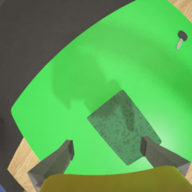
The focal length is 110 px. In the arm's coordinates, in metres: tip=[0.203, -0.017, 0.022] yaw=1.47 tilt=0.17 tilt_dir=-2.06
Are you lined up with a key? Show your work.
Key: pixel (182, 38)
Going straight down, the gripper lands at: (110, 135)
Error right in the picture ≈ 0.168 m
Error up in the picture ≈ 0.184 m
Picture right, in the arm's axes = (cos(yaw), sin(yaw)) = (cos(1.47), sin(1.47)) = (0.101, 0.995)
Picture up, in the arm's axes = (-sin(yaw), cos(yaw)) = (-0.995, 0.101)
Move = error right × picture right + error up × picture up = 0.168 × (0.101, 0.995) + 0.184 × (-0.995, 0.101) = (-0.166, 0.186) m
New position = tip + move = (0.203, -0.017) + (-0.166, 0.186) = (0.037, 0.169) m
Length of the move = √((-0.166)² + 0.186²) = 0.249 m
Lined up (within 0.02 m)? 0.249 ≥ 0.02, so no
